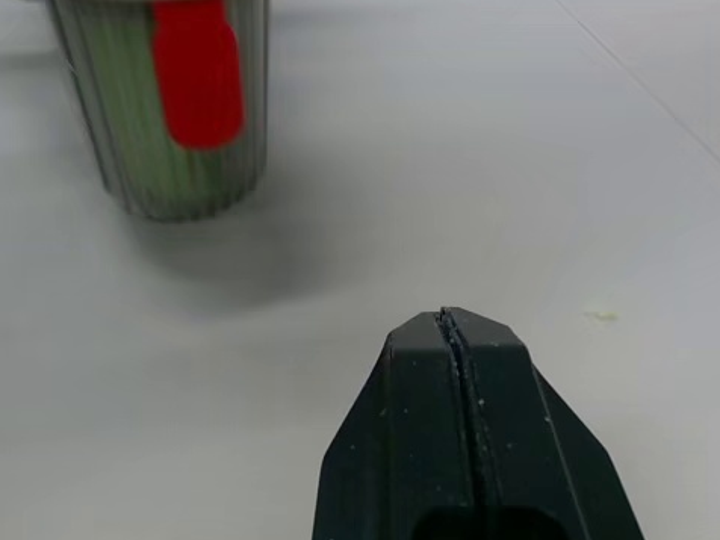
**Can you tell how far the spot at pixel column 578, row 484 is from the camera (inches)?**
2.3

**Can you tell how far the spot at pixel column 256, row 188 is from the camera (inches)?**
8.5

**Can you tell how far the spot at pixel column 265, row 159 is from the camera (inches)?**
8.7

